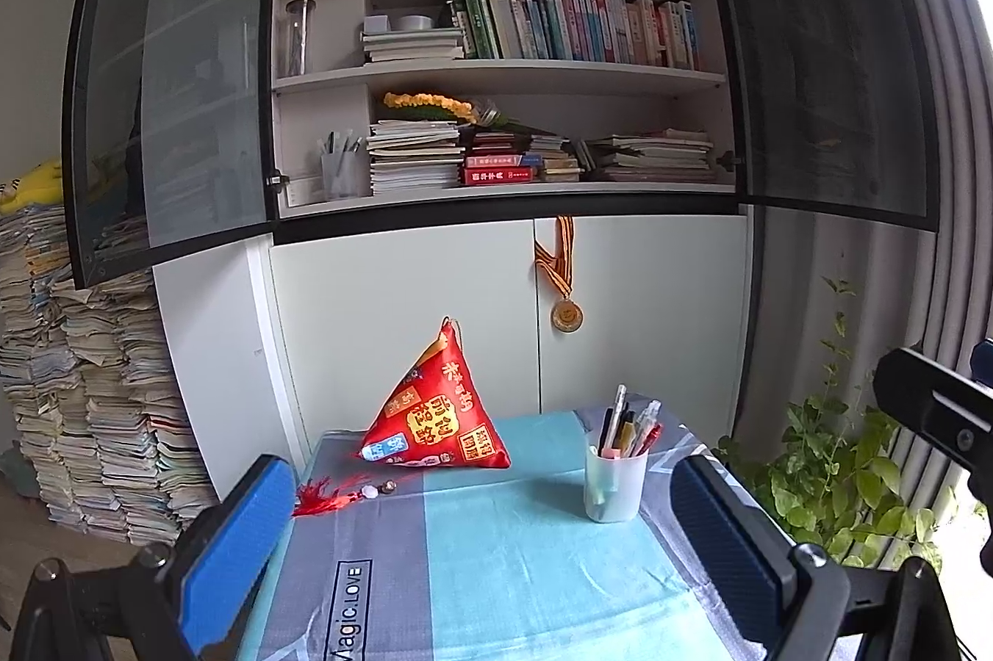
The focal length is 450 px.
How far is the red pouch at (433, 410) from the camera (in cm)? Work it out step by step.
True size ≈ 16.0 cm
Edge pixels: (363, 440), (476, 392)
Size in the image = √((476 − 363)² + (440 − 392)²) = 123 px
Depth = focal length × true size / size in the image = 450 × 16.0 / 123 = 58.5 cm
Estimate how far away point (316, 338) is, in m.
0.858
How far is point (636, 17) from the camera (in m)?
0.878
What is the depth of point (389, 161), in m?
0.834
